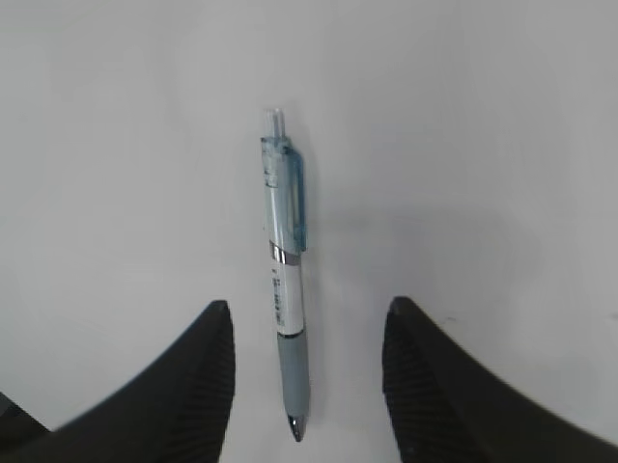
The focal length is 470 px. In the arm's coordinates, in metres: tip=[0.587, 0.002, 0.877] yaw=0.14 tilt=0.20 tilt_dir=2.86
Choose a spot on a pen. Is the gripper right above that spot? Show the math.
Pen: pixel (284, 187)
Where the gripper would land: (337, 210)
Offset right in the picture ≈ -0.021 m
Offset up in the picture ≈ 0.011 m
Picture right, in the arm's axes = (cos(yaw), sin(yaw)) = (cos(0.14), sin(0.14)) = (0.990, 0.140)
Picture up, in the arm's axes = (-sin(yaw), cos(yaw)) = (-0.140, 0.990)
Move = offset right × picture right + offset up × picture up = -0.021 × (0.990, 0.140) + 0.011 × (-0.140, 0.990) = (-0.022, 0.008) m
Goal = tip + move = (0.587, 0.002) + (-0.022, 0.008) = (0.565, 0.010) m
Distance to move = √((-0.022)² + 0.008²) = 0.023 m
Lined up (within 0.02 m)? 0.023 ≥ 0.02, so no
